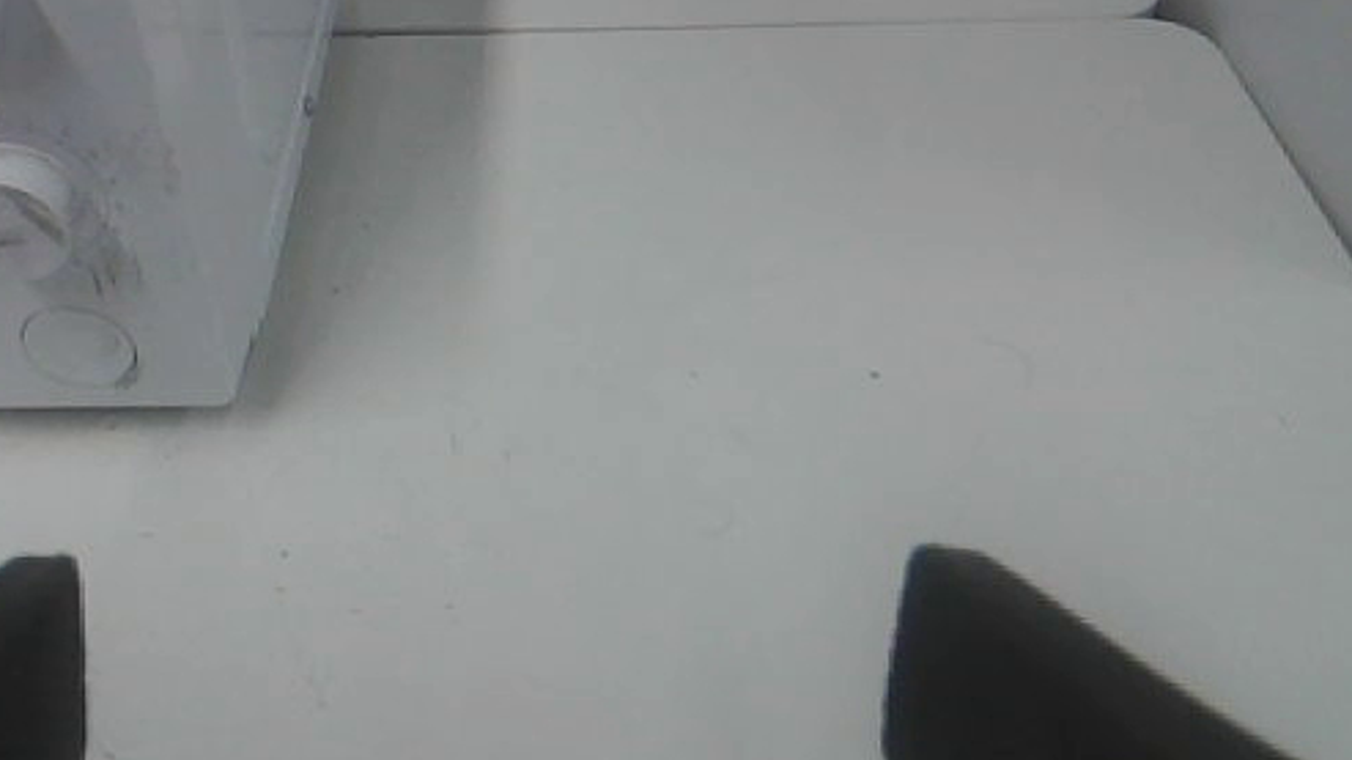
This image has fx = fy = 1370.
Give your best guess for how wide the round button at column 78, row 347 is. Measure in mm. No need to be exact. Digits only.
35

Where along the depth axis is the round button at column 78, row 347, counting from the camera, in mm? No need to be exact. Digits only.
435

